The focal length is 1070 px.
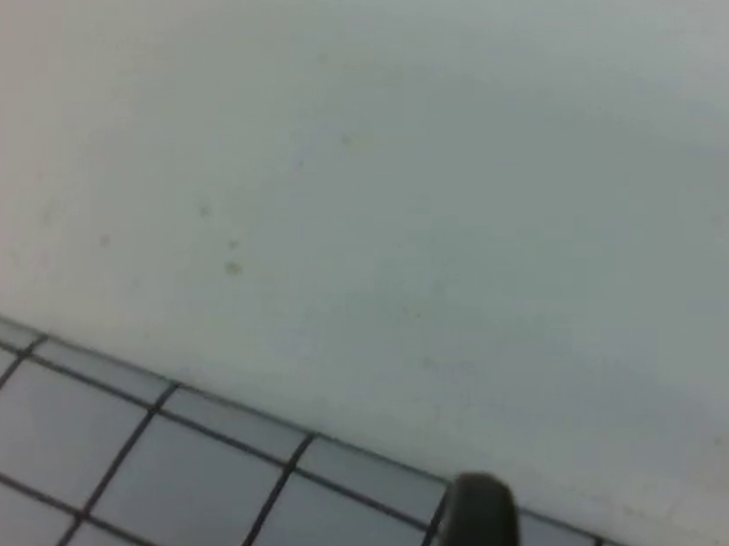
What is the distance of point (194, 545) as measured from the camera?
1.193 feet

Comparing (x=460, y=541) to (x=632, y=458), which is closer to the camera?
(x=460, y=541)

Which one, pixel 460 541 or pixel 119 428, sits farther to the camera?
pixel 119 428

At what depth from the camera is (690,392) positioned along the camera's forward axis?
317 millimetres

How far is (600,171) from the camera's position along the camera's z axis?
0.897 feet

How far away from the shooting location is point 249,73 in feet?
0.975

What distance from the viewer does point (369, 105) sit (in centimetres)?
28.8

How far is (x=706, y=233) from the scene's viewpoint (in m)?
0.275

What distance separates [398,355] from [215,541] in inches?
3.47

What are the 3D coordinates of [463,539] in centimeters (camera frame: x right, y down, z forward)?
(0.9, 2.4, 9.8)

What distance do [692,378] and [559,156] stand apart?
0.279 feet

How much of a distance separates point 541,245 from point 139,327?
0.573 feet

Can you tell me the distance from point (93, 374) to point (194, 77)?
0.515 ft

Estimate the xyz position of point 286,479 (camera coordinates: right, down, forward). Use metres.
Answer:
(-0.028, 0.075, 0.391)

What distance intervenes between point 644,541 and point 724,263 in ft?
0.454

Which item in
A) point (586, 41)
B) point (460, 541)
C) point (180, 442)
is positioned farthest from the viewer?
point (180, 442)

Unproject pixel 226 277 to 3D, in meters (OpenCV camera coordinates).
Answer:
(-0.047, 0.001, 0.365)

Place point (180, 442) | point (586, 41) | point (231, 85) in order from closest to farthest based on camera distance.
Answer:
1. point (586, 41)
2. point (231, 85)
3. point (180, 442)

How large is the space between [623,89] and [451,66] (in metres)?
0.043

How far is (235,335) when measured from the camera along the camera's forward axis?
388 millimetres

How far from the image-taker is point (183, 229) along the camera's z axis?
1.169ft

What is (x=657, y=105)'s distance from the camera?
25.4 centimetres

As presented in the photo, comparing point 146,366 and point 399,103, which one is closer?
point 399,103
